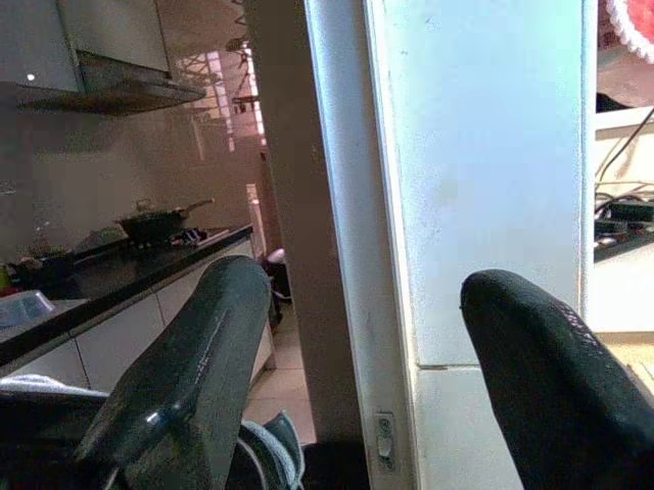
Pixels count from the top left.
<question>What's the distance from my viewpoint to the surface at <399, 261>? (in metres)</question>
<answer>0.332m</answer>
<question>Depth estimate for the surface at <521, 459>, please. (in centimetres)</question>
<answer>7.6cm</answer>
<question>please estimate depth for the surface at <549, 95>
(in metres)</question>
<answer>0.294m</answer>
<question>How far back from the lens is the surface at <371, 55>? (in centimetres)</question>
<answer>29.7cm</answer>
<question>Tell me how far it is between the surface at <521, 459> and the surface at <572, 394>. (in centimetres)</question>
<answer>2.3cm</answer>
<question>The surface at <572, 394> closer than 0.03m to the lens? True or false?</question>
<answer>False</answer>
